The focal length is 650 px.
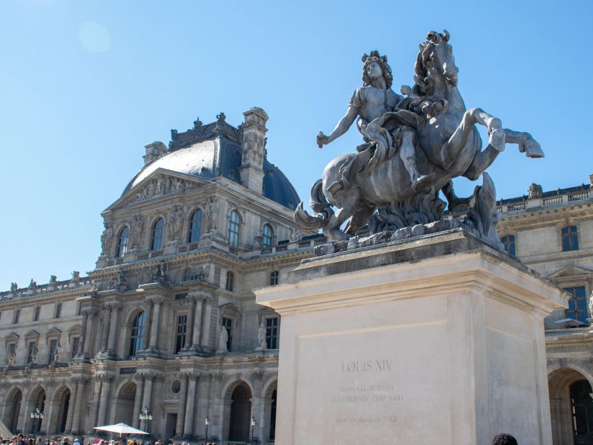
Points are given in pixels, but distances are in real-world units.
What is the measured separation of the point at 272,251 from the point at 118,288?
11605 millimetres

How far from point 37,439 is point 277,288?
52.4 m

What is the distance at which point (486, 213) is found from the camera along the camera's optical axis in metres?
5.49

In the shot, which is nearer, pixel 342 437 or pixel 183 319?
pixel 342 437

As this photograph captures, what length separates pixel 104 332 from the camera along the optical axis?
157ft

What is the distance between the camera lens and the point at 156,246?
49516mm

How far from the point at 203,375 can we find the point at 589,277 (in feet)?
78.9

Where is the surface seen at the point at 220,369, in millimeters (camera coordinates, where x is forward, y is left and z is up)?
(42208, 4923, -9470)

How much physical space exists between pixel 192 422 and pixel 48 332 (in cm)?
2338

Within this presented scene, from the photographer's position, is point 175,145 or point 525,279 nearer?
point 525,279

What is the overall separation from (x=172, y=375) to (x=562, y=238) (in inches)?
1014

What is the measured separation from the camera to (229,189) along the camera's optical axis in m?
47.5

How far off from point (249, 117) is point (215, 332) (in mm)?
18289

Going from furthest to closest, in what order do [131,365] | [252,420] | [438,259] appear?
1. [131,365]
2. [252,420]
3. [438,259]

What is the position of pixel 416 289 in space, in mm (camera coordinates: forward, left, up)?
(4773, -879, -490)

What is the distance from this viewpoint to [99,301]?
49.5 meters

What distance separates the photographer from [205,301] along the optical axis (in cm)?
4394

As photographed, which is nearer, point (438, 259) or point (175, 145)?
point (438, 259)

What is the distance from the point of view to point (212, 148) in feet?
171

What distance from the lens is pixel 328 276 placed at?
5337 mm

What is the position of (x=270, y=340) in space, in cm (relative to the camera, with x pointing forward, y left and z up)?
(4499, 177, -810)

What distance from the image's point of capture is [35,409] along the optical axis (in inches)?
2111

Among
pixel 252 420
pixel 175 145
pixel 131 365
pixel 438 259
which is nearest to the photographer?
pixel 438 259
